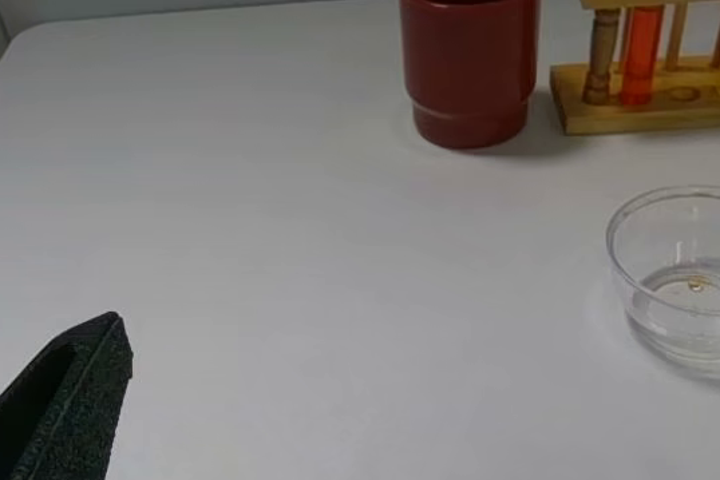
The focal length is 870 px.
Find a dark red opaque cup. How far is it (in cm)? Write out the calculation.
Pixel: (454, 32)
Opposite edges: (403, 47), (535, 47)
Apparent size = 535 − 403 = 132 px
Physical size ≈ 7.3 cm
Distance from the camera = focal length × physical size ÷ apparent size = 870 × 7.3 ÷ 132 = 48.1 cm
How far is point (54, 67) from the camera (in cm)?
60.8
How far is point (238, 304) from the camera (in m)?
0.423
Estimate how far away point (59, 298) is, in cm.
43.7
